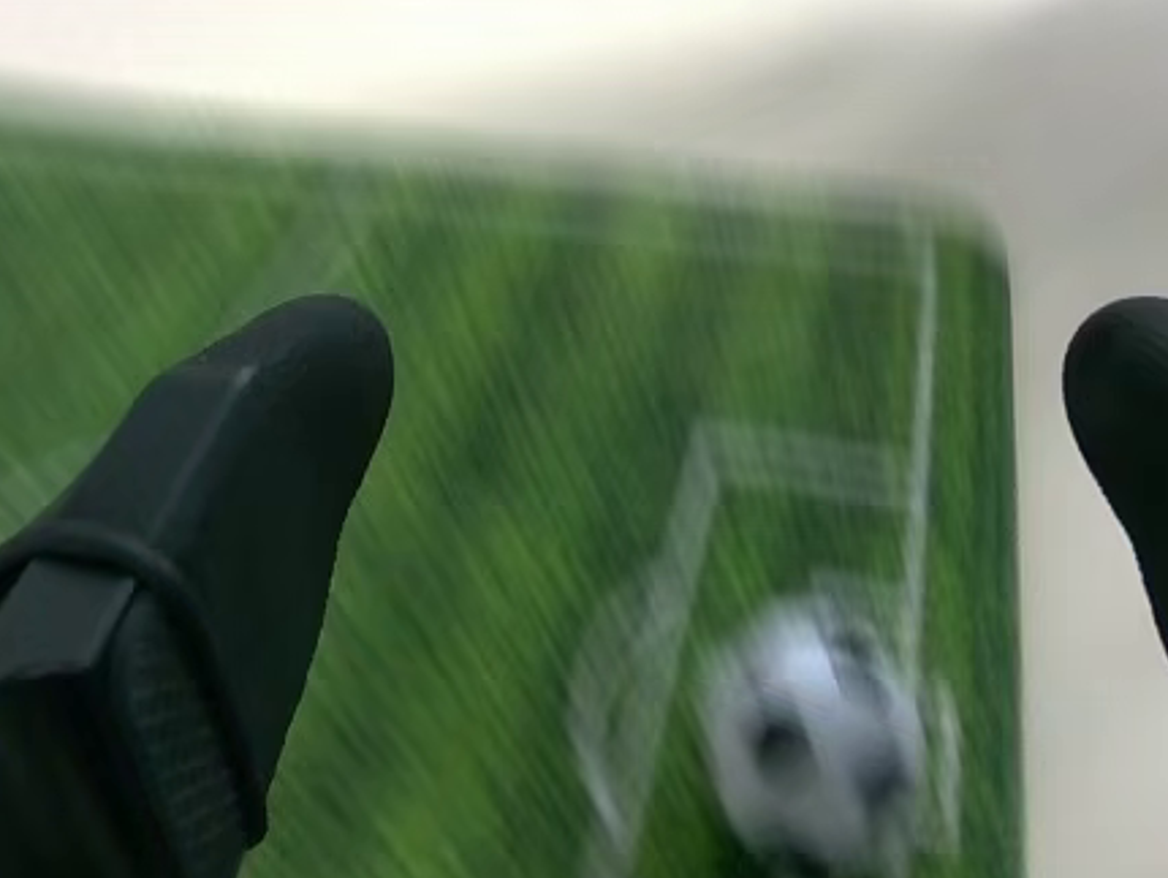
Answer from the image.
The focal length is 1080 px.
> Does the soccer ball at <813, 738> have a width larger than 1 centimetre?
Yes.
